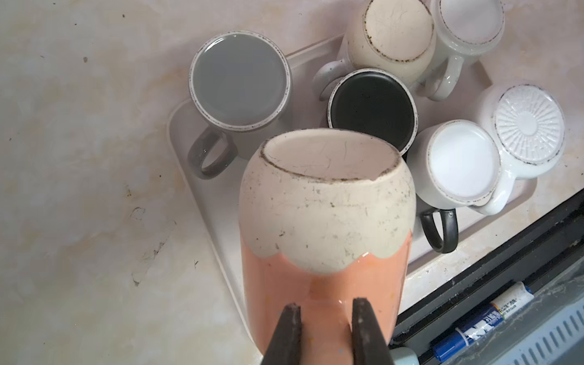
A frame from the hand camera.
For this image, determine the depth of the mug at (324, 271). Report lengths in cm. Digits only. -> 10.4
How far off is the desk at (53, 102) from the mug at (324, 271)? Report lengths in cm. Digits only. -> 36.5
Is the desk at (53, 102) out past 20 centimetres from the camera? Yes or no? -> Yes
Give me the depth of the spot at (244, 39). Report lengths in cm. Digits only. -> 21.0
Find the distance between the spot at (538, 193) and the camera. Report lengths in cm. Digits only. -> 31.4
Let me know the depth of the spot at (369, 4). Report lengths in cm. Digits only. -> 23.3
